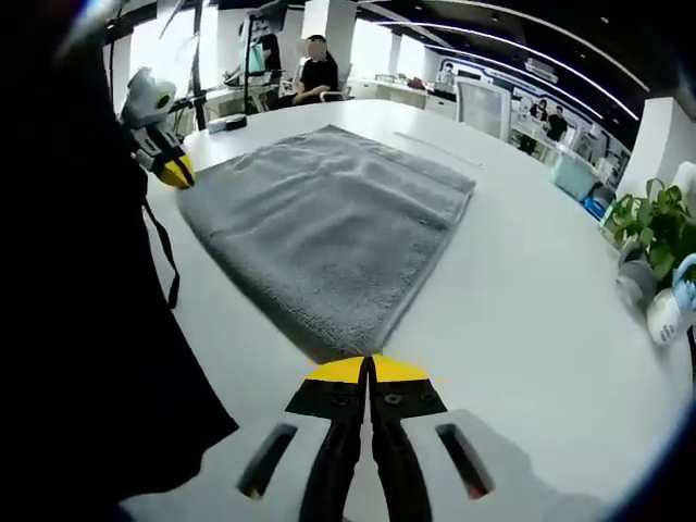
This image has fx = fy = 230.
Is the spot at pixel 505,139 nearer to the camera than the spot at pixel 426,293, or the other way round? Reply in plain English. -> Looks like the spot at pixel 426,293.
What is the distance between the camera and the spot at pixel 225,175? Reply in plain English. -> It's 281 mm away.
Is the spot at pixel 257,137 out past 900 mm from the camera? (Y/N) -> N
